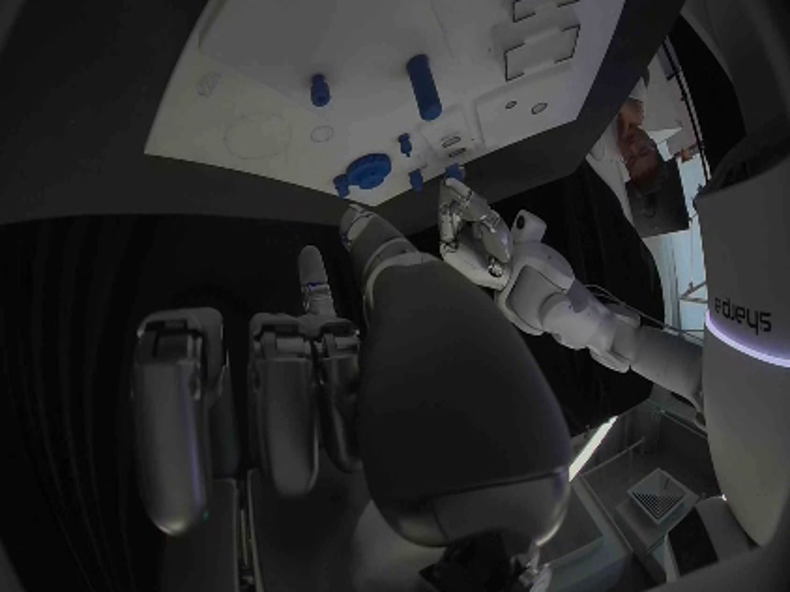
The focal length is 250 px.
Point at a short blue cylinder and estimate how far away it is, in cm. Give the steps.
Pixel: (420, 74)
Opposite edges: (415, 57), (433, 119)
Size in the image = sqrt((433 - 415)^2 + (119 - 57)^2) = 65 px
Real size ≈ 4.1 cm
Distance = focal length * real size / size in the image = 250 * 4.1 / 65 = 15.8 cm
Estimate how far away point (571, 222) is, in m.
1.08
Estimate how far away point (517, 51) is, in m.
0.14
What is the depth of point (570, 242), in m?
1.09
